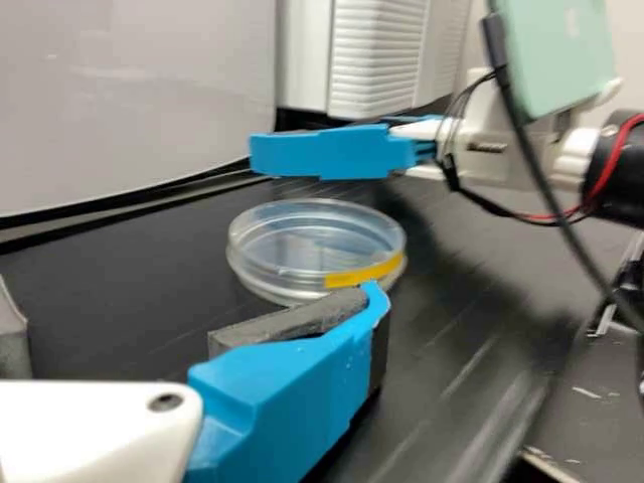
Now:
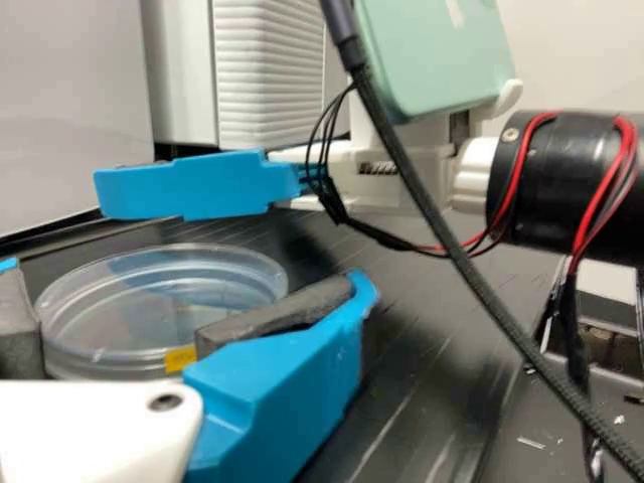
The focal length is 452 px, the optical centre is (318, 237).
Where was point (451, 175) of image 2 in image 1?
[552, 158]
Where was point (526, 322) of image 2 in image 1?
[598, 287]
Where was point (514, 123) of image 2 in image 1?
[614, 120]
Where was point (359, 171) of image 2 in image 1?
[469, 148]
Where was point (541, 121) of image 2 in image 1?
[637, 121]
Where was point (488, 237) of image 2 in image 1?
[580, 211]
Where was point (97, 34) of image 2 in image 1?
[244, 13]
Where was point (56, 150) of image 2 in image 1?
[205, 109]
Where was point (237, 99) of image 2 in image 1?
[350, 77]
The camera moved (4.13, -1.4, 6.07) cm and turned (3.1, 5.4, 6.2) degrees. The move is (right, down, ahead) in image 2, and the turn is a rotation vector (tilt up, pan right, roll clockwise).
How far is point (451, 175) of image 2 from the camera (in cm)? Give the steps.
Same point in image 1: (552, 158)
Lens distortion: small
Without the rotation = (552, 158) rotated by (-3.1, -5.4, -6.2) degrees = (491, 164)
Disparity in x = 491 - 451 = 40 px
Pixels from centre = 491 - 318 = 173 px
Depth = (focal length · move right - pixels from centre · move ahead) / disparity = (452 · 4.13 - 173 · 6.07) / 40 = (1866.76 - 1050.11) / 40 = 816.65 / 40 = 20.4 cm
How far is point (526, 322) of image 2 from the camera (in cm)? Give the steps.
Same point in image 1: (598, 287)
Lens distortion: small
Without the rotation = (598, 287) rotated by (-3.1, -5.4, -6.2) degrees = (548, 282)
Disparity in y = 282 - 322 = -40 px
Pixels from centre = 282 - 237 = 45 px
Depth = (focal length · move down - pixels from centre · move ahead) / disparity = (452 · (-1.4) - 45 · 6.07) / (-40) = (-632.8 - 273.15) / (-40) = -905.95 / (-40) = 22.6 cm
